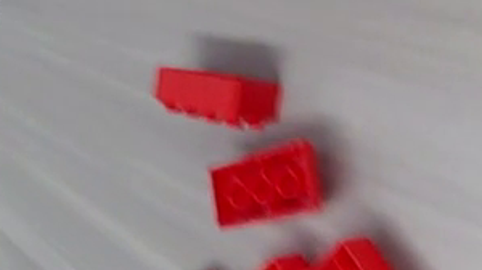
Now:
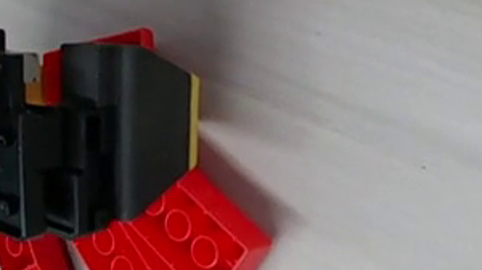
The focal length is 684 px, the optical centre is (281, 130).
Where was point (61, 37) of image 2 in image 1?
[233, 144]
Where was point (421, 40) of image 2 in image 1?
out of view
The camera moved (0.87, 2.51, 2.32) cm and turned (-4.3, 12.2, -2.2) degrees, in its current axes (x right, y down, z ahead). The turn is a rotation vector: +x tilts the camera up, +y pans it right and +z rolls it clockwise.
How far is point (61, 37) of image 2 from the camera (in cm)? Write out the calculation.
Same point in image 1: (233, 144)
Lens distortion: too large to triangulate
Depth ≈ 33.1 cm
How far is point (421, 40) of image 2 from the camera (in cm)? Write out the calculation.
Same point in image 1: out of view, so can't triangulate
Depth ≈ 24.3 cm
